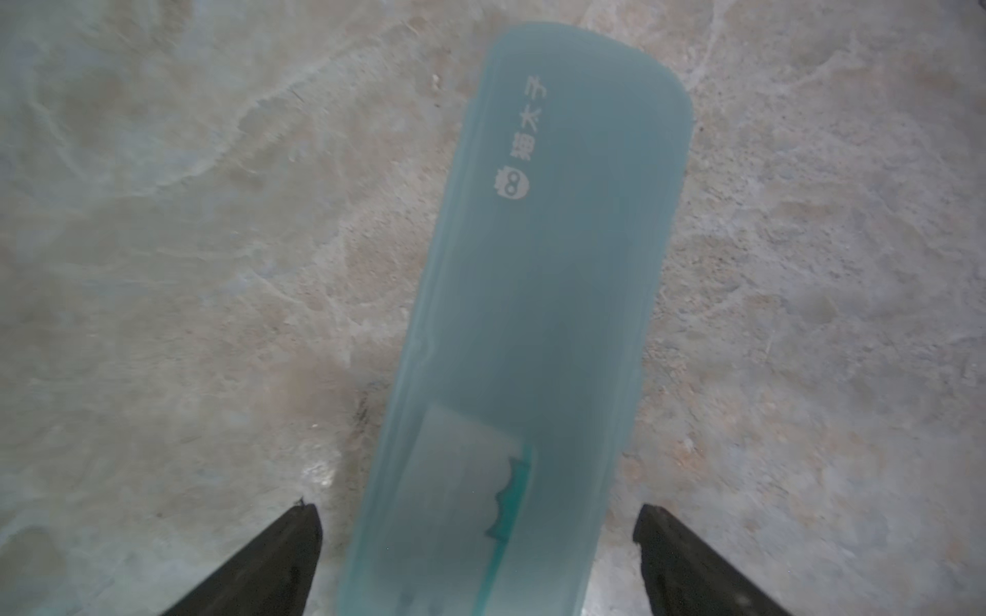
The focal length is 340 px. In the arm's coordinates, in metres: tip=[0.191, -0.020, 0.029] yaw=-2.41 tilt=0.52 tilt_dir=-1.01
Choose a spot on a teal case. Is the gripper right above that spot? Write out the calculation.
Teal case: pixel (463, 514)
Going straight down, the gripper lands at: (478, 503)
Error right in the picture ≈ -0.004 m
Error up in the picture ≈ -0.003 m
Picture right, in the arm's axes = (cos(yaw), sin(yaw)) = (cos(-2.41), sin(-2.41)) = (-0.744, -0.668)
Picture up, in the arm's axes = (-sin(yaw), cos(yaw)) = (0.668, -0.744)
Move = error right × picture right + error up × picture up = -0.004 × (-0.744, -0.668) + (-0.003) × (0.668, -0.744) = (0.001, 0.005) m
New position = tip + move = (0.191, -0.020) + (0.001, 0.005) = (0.192, -0.015) m
Length of the move = √(0.001² + 0.005²) = 0.005 m
Lined up (within 0.02 m)? 0.005 < 0.02, so yes
